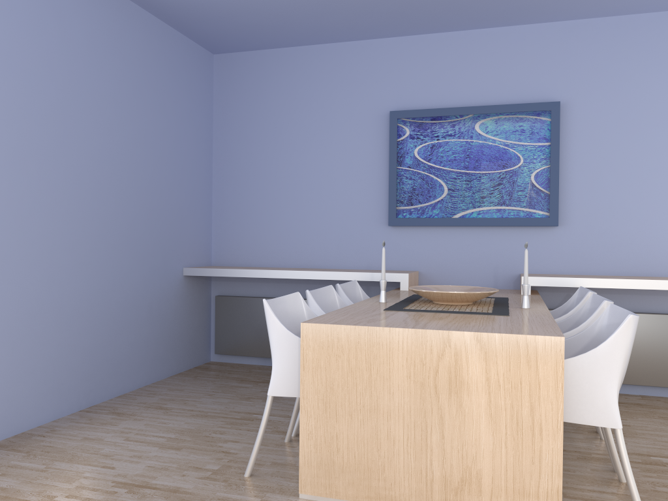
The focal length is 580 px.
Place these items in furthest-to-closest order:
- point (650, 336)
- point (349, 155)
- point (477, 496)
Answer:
point (349, 155)
point (650, 336)
point (477, 496)

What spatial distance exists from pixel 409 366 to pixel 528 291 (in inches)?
42.8

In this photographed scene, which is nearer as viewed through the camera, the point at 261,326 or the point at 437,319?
the point at 437,319

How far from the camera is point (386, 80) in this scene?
15.2 feet

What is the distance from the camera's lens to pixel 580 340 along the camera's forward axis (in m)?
2.60

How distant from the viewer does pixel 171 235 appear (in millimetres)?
4490

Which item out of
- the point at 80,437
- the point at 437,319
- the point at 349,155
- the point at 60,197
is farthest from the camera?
the point at 349,155

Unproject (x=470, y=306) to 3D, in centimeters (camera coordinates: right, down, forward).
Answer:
(71, 30, 303)

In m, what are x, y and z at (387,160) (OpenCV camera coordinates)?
(0.43, -0.72, 4.63)

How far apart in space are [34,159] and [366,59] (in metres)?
2.64

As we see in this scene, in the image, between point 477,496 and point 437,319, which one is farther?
point 437,319

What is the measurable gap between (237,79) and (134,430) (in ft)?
10.1

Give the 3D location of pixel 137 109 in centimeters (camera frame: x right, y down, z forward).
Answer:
(-138, -99, 406)

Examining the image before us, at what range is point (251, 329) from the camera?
4.89 meters

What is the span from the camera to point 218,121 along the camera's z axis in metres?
5.07

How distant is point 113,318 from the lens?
3842 millimetres

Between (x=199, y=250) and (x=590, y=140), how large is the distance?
3.17 meters

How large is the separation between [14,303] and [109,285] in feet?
2.52

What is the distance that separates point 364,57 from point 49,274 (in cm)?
287

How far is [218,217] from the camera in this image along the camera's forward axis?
507 centimetres

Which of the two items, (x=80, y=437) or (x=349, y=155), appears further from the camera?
(x=349, y=155)

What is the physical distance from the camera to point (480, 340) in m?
2.15

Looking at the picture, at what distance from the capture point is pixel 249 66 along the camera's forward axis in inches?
196
